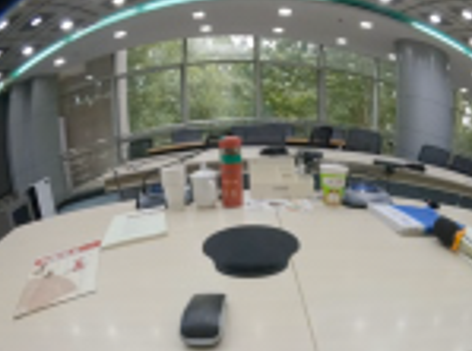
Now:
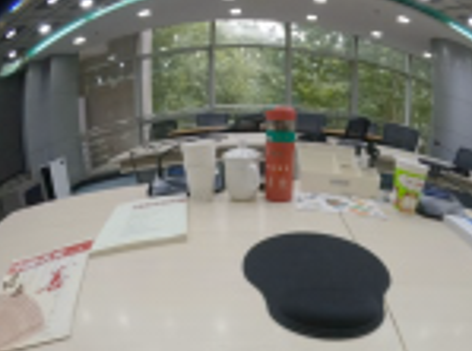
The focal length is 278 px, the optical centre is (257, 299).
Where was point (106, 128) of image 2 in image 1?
[86, 147]
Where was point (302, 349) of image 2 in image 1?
[232, 282]
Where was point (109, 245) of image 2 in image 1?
[114, 241]
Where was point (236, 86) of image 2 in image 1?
[209, 99]
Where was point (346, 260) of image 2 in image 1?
[271, 239]
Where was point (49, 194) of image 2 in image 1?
[35, 213]
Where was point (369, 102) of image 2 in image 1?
[340, 108]
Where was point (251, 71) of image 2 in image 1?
[224, 83]
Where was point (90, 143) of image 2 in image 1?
[71, 163]
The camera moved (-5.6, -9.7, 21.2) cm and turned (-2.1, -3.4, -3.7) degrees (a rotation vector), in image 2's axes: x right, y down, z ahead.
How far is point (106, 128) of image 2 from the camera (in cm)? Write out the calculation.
Match in image 1: (86, 147)
Lens distortion: too large to triangulate
Estimated depth ≈ 395.6 cm
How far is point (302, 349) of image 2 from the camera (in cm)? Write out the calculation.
Match in image 1: (232, 282)
Lens distortion: small
Corrected for the turn = (232, 282) rotated by (2.1, 3.4, 3.7) degrees = (250, 271)
Disparity in y = 271 - 349 = -78 px
Pixels from centre = 271 - 299 = -28 px
Depth = (focal length × move down - pixels from centre × move ahead) / disparity = (278 × (-9.7) - (-28) × 21.2) / (-78) = (-2696.6 - (-593.6)) / (-78) = -2103 / (-78) = 27.0 cm
